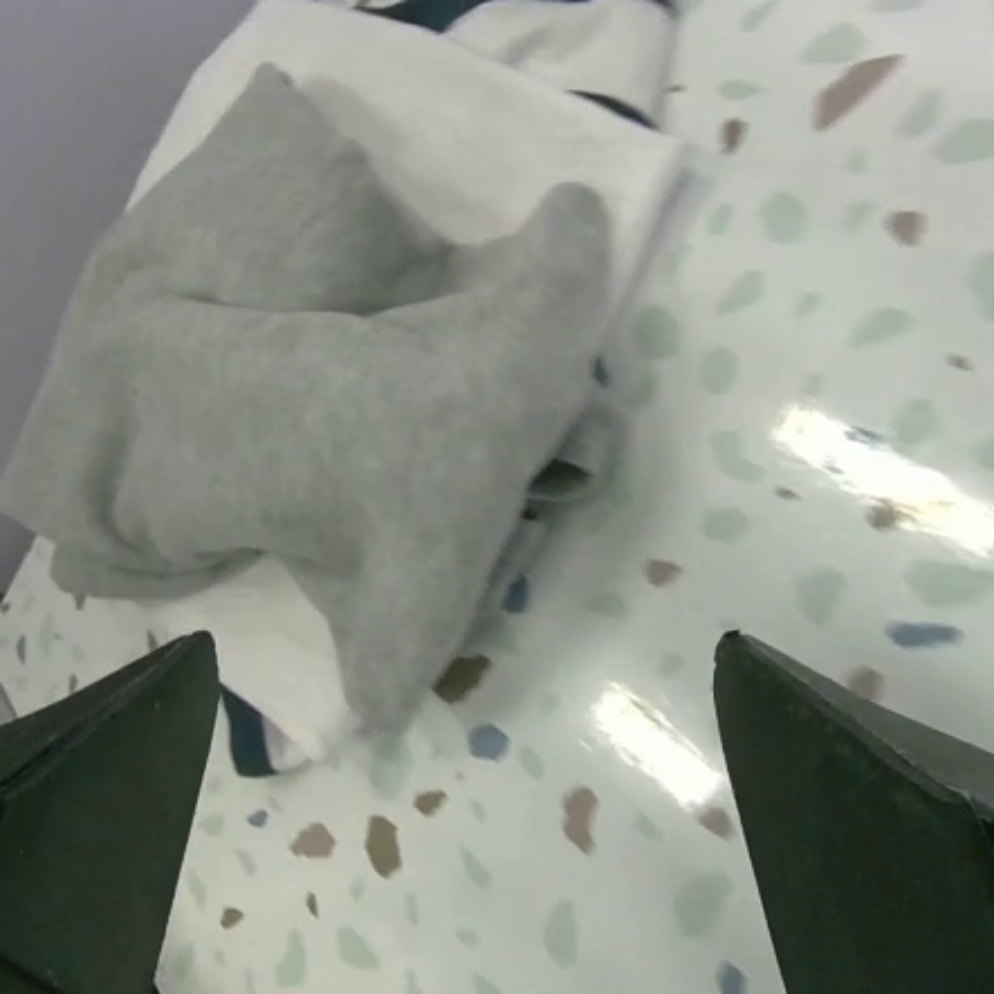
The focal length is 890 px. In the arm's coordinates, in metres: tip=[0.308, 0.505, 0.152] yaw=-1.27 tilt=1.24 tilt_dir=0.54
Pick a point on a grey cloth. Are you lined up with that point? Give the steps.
Grey cloth: pixel (321, 387)
Going straight down, the gripper lands at: (727, 720)
Error right in the picture ≈ -0.074 m
Error up in the picture ≈ 0.088 m
Picture right, in the arm's axes = (cos(yaw), sin(yaw)) = (cos(-1.27), sin(-1.27)) = (0.296, -0.955)
Picture up, in the arm's axes = (-sin(yaw), cos(yaw)) = (0.955, 0.296)
Move = error right · picture right + error up · picture up = -0.074 · (0.296, -0.955) + 0.088 · (0.955, 0.296) = (0.062, 0.097) m
Target = tip + move = (0.308, 0.505) + (0.062, 0.097) = (0.370, 0.602) m
Distance to move = √(0.062² + 0.097²) = 0.115 m
Lined up (within 0.02 m)? 0.115 ≥ 0.02, so no
